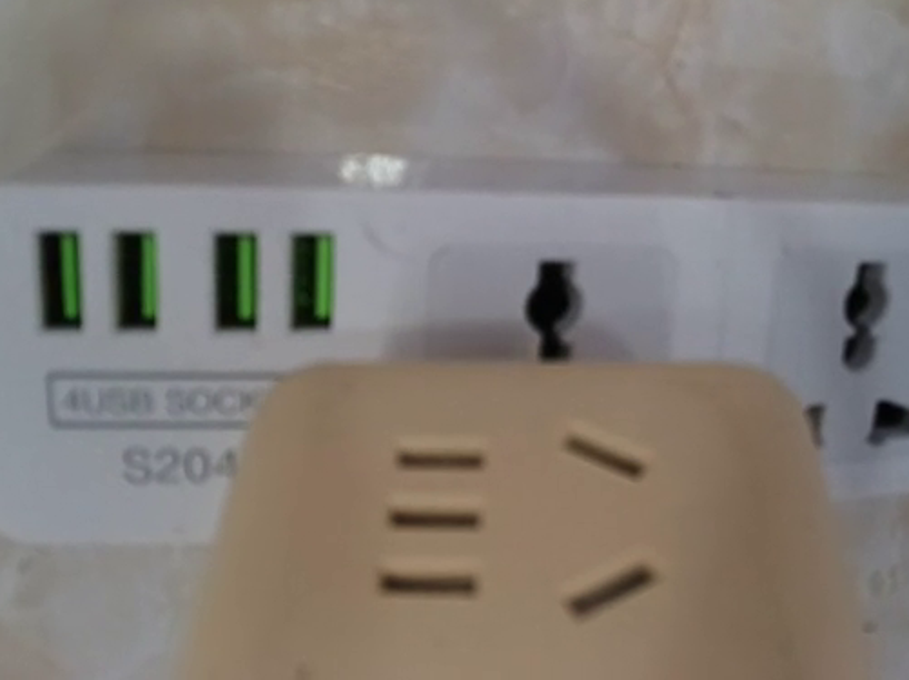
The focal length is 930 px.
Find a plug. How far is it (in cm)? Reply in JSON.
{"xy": [557, 521], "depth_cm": 7.4}
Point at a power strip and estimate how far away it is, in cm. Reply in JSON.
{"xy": [135, 298], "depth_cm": 11.0}
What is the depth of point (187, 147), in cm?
13.6
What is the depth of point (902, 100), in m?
0.163
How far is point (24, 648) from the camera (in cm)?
14.6
